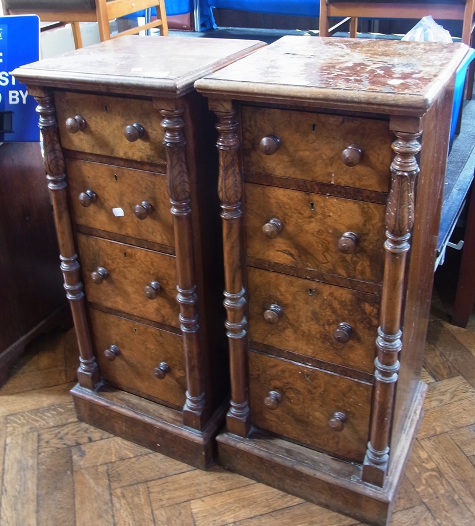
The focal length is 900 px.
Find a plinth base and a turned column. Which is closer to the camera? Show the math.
Plinth base: pixel (148, 424), depth ≈ 196.5 cm
Turned column: pixel (391, 304), depth ≈ 159.0 cm
Compare the depths: 159.0 < 196.5
Closer: turned column
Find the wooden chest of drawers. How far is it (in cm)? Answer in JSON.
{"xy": [328, 257], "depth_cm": 164.6}
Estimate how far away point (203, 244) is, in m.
1.787
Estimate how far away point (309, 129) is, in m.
1.562
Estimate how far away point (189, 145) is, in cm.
167.4
